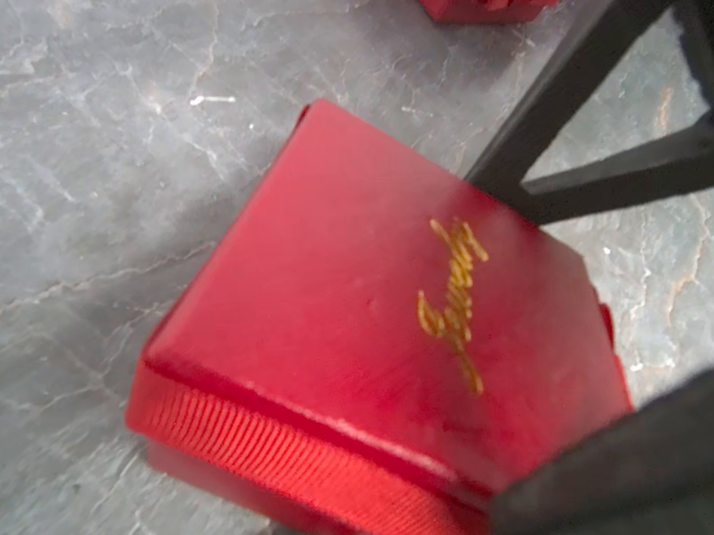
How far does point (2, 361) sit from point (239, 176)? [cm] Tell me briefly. From point (239, 176) to point (2, 361) it is 7.8 centimetres.
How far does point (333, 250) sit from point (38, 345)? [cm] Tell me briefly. From point (38, 345) to point (333, 250) it is 7.0 centimetres.
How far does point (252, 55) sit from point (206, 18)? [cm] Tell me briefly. From point (206, 18) to point (252, 55) it is 2.1 centimetres.
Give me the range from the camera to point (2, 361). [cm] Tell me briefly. The camera sees point (2, 361) at a depth of 9.1 centimetres.
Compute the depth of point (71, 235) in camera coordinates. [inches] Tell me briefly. The camera is separated from point (71, 235) by 4.4 inches.
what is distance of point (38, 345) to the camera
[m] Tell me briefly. Along the camera's viewing axis, point (38, 345) is 0.096 metres out.
